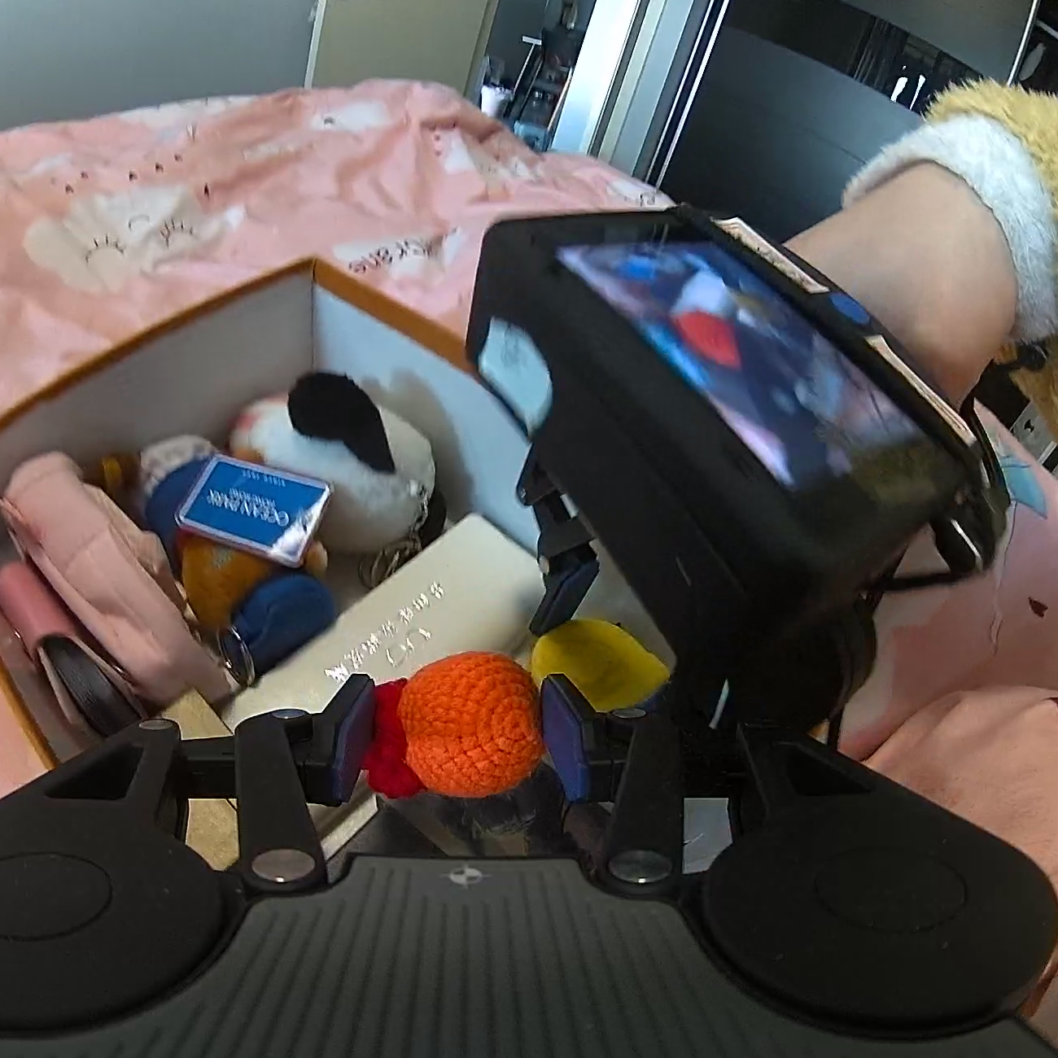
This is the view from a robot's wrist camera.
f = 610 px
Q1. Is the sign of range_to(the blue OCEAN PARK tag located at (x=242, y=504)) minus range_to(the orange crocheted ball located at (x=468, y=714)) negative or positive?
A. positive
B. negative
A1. A.

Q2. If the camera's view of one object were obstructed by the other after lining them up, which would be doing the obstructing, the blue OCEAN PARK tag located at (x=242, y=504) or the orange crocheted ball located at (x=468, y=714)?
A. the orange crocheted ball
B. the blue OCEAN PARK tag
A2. A.

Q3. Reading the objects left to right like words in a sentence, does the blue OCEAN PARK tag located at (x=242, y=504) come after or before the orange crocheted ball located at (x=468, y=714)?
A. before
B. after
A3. A.

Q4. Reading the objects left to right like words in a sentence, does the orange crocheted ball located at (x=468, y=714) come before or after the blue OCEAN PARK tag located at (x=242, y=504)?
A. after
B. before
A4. A.

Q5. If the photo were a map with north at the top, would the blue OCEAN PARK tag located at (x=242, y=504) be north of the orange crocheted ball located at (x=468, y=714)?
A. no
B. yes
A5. B.

